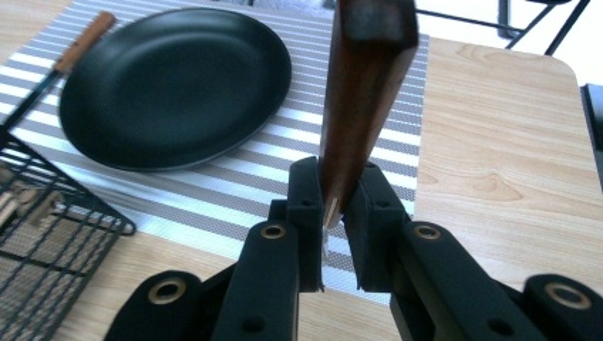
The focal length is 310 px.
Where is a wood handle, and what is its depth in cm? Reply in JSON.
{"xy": [376, 33], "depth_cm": 4.3}
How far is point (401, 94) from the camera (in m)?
0.308
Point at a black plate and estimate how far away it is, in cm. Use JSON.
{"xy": [177, 87], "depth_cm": 30.7}
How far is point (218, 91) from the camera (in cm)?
30.3
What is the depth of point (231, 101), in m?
0.296
